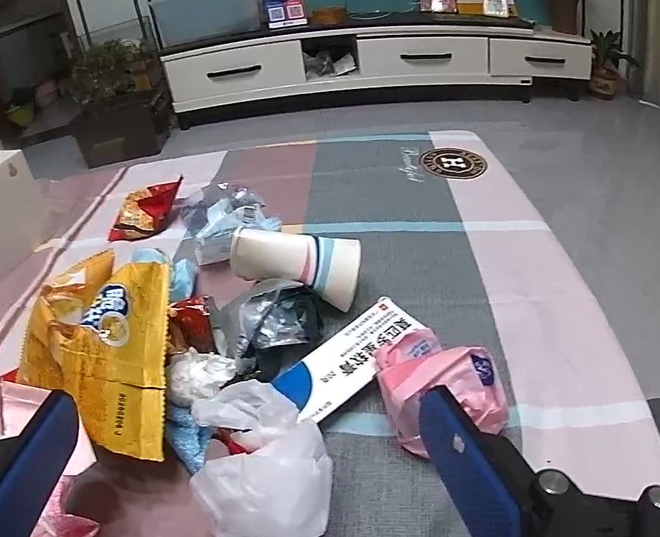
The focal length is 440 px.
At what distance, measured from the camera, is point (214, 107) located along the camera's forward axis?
1.841m

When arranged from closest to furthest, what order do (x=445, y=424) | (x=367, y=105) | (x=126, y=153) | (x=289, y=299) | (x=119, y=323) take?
(x=445, y=424) → (x=119, y=323) → (x=289, y=299) → (x=126, y=153) → (x=367, y=105)

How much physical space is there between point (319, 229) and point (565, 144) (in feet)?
4.932

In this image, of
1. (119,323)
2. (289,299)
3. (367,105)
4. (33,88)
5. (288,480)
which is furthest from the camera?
(33,88)

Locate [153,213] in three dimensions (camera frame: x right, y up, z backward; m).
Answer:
(-0.181, 0.058, -0.425)

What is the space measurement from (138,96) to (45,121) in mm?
1376

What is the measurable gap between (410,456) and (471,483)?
16.2 cm

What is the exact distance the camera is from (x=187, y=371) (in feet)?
0.823

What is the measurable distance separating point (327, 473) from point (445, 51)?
1929 millimetres

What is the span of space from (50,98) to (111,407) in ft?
11.805

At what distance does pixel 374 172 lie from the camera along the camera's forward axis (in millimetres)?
498

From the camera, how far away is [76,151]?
1.929m

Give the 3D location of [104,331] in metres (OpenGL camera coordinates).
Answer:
(-0.117, -0.034, -0.206)

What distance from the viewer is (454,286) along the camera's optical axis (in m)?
0.344

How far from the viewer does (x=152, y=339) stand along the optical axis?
0.220 metres

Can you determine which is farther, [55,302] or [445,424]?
[55,302]

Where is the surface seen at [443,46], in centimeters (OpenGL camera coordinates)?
(53.1, 95.5, -170.3)

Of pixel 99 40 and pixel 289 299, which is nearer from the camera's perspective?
pixel 289 299

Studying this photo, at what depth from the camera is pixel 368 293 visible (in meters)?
0.346

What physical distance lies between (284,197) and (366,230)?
0.110 meters

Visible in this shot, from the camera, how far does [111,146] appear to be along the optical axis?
1658mm

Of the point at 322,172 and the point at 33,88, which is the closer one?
the point at 322,172

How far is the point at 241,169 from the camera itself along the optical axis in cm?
53.2
